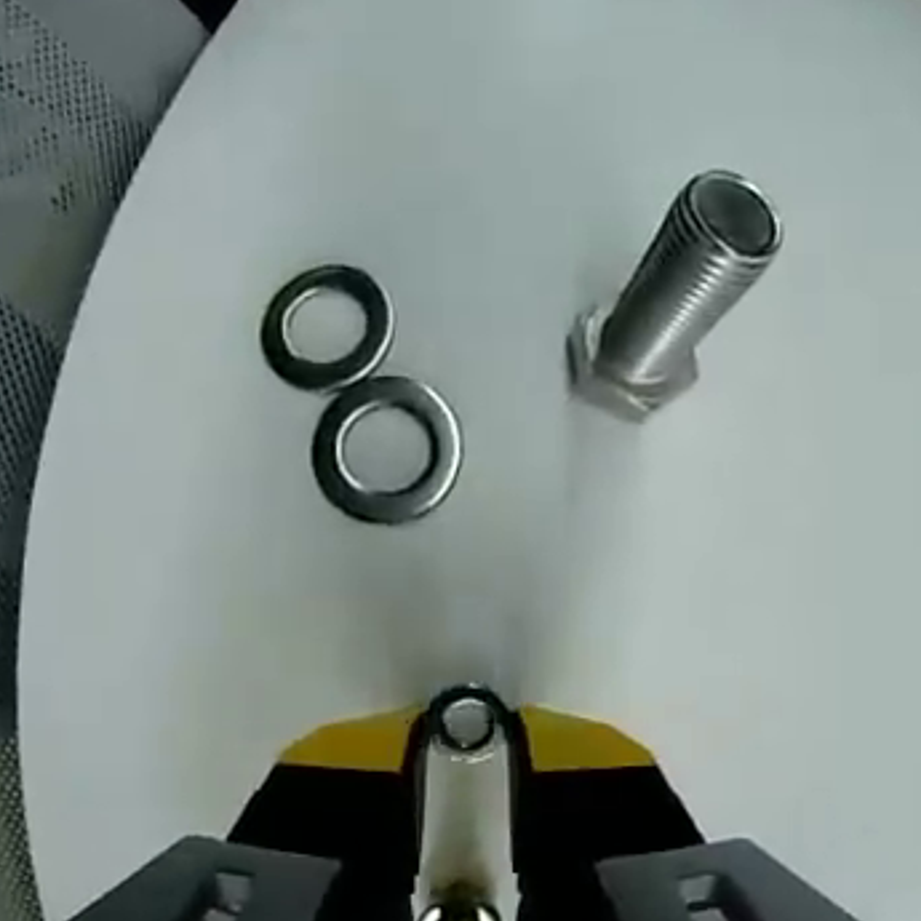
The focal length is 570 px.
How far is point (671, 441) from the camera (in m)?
0.139
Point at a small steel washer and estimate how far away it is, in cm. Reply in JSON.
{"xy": [375, 393], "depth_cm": 14.1}
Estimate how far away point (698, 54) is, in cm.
17.2
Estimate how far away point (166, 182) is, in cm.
15.9
